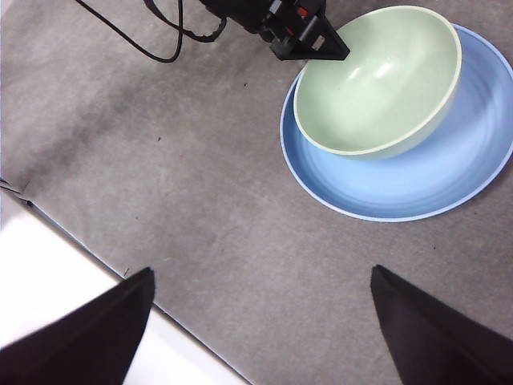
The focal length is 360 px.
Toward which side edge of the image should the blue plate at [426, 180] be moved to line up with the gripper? left
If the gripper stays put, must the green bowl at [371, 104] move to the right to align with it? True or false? false
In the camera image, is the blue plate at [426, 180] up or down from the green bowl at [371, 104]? down
